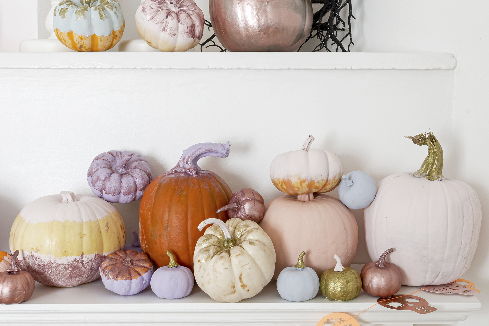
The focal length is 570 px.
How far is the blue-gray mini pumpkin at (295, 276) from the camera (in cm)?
83.9
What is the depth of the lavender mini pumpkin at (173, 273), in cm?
84.9
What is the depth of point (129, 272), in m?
0.87
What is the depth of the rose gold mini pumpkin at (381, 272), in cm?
85.3
